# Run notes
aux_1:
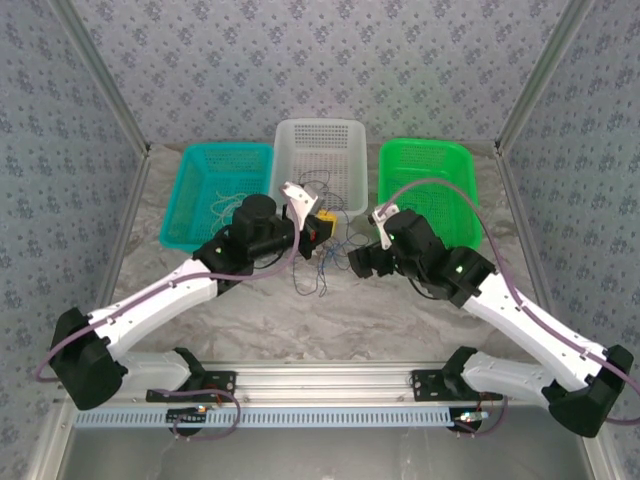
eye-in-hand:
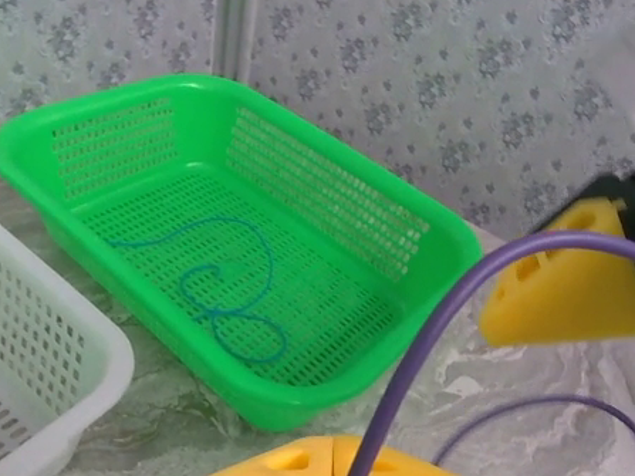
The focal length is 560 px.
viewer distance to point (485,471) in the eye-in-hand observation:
16.2 inches.
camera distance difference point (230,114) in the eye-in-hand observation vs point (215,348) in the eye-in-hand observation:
10.5 inches.
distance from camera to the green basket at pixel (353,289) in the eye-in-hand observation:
20.8 inches.
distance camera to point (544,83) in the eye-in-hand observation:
24.2 inches.
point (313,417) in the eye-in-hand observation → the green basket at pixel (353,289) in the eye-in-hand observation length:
5.7 inches.
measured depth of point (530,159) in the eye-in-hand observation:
26.0 inches.
